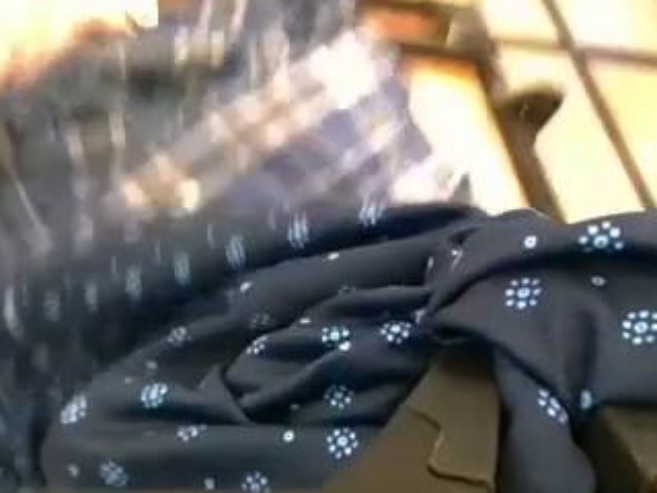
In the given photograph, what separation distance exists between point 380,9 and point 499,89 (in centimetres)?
12.2

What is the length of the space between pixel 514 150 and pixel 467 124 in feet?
0.150

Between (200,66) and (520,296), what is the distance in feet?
0.836

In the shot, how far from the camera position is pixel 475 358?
86 mm

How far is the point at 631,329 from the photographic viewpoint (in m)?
0.079

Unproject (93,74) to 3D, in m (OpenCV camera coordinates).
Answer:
(-0.098, -0.074, 0.308)

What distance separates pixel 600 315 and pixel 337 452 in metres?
0.046

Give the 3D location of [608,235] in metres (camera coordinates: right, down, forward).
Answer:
(0.037, -0.002, 0.083)

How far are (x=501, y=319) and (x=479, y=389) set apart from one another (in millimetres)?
11

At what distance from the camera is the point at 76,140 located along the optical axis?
0.964ft

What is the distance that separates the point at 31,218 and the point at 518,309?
0.795 feet

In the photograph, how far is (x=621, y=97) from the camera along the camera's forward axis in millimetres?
2021

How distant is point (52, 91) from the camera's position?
306mm

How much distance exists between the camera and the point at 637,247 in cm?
8.1

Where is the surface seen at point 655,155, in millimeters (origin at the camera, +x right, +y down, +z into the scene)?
(1024, -289, 1947)

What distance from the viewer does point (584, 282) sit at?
8.5cm

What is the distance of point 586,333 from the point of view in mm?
81

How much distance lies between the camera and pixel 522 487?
7.2 centimetres
